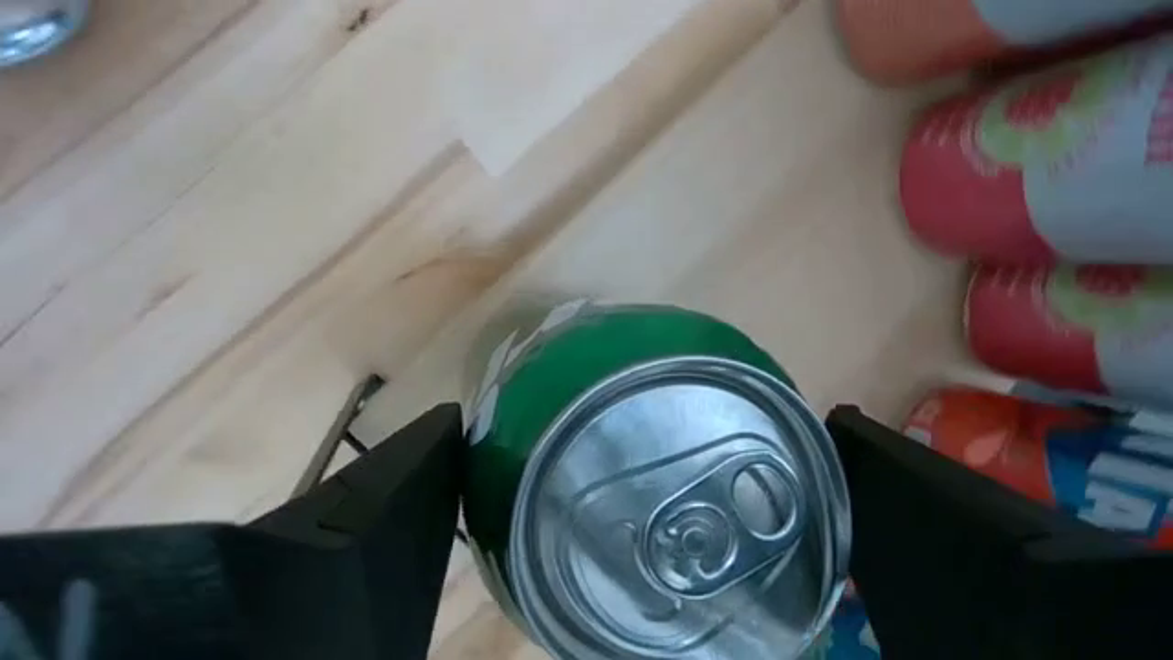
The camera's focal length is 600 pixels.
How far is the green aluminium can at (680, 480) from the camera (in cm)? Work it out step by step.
True size ≈ 5.6 cm
Edge pixels: (468, 480), (844, 480)
Size in pixels = 844 - 468 = 376 px
Depth = focal length * true size / size in pixels = 600 * 5.6 / 376 = 8.9 cm
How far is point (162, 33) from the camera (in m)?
0.197
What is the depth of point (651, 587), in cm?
8.5
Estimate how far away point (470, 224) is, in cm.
23.8
